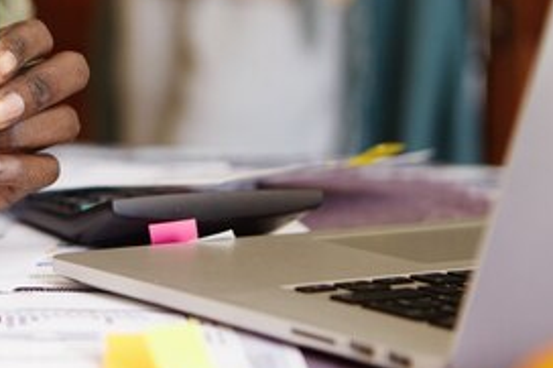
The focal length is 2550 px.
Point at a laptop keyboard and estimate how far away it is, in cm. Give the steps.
Location: (403, 295)
Endpoints: (293, 289), (462, 297)
Apparent size = √((462 − 293)² + (297 − 289)²) = 169 px
Actual size ≈ 6.7 cm
Distance from the camera = focal length × actual size ÷ apparent size = 2550 × 6.7 ÷ 169 = 101.1 cm
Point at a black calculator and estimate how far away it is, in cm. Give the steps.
Location: (161, 206)
Endpoints: (15, 214), (320, 202)
Apparent size = √((320 − 15)² + (214 − 202)²) = 305 px
Actual size ≈ 14.1 cm
Distance from the camera = focal length × actual size ÷ apparent size = 2550 × 14.1 ÷ 305 = 117.9 cm
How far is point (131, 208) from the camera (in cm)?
115.7
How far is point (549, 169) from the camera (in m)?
0.858
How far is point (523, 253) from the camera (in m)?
0.876
